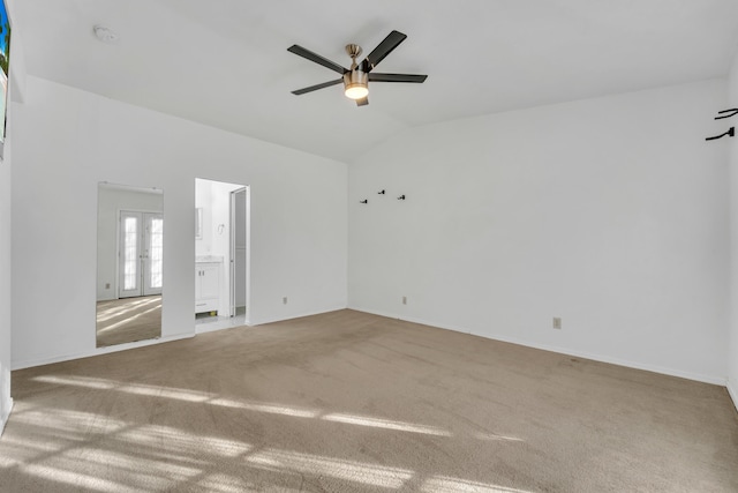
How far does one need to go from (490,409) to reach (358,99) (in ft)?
9.68

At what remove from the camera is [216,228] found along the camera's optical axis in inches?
222

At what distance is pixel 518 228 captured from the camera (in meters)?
4.28

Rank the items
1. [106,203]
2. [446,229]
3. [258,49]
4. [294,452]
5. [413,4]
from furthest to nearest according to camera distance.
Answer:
[446,229] > [106,203] > [258,49] > [413,4] > [294,452]

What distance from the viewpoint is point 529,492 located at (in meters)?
1.71

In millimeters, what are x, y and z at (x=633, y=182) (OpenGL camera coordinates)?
(2741, 657, -3516)

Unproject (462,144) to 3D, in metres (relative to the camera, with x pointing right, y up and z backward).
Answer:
(1.32, 1.43, -4.77)

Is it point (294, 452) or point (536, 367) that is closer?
point (294, 452)

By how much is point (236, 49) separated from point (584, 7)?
2.87 m

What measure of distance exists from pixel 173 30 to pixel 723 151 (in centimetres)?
500

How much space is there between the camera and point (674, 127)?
3330 millimetres

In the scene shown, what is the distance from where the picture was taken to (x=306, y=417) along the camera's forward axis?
241 cm

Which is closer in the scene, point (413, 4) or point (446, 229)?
point (413, 4)

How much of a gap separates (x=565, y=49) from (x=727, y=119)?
1614mm

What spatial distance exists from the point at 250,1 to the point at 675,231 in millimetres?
4289

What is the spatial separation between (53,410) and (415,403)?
2644 millimetres

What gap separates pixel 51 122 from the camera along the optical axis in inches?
132

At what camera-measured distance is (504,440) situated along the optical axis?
85.1 inches

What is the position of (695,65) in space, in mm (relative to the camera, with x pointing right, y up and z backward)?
(2910, 1611, -3021)

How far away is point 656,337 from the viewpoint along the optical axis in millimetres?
3391

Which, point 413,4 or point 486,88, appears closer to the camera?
point 413,4

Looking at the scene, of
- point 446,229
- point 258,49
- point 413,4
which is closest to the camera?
point 413,4

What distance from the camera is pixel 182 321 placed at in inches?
169
